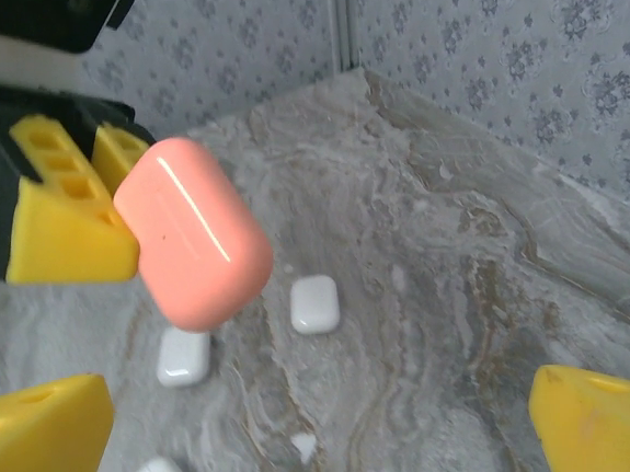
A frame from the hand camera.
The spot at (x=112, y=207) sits 13.9 cm from the camera.
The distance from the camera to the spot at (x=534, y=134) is 54.4 cm.
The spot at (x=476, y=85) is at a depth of 59.4 cm.
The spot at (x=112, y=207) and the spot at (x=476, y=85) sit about 57.7 cm from each other.
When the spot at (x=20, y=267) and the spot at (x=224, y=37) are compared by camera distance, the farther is the spot at (x=224, y=37).
